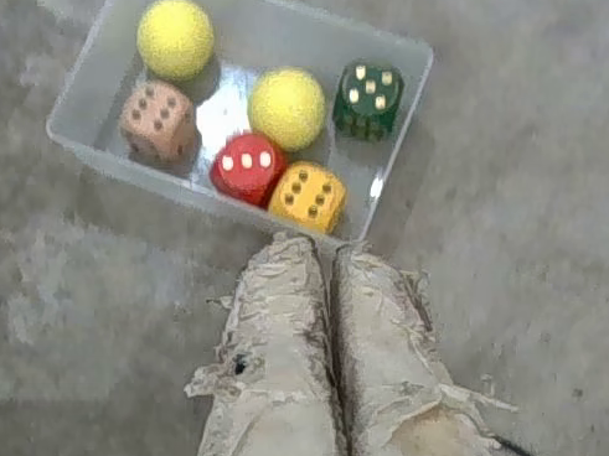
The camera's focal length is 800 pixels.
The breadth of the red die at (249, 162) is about five centimetres.
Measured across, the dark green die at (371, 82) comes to five centimetres.
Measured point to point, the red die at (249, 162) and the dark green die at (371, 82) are twelve centimetres apart.
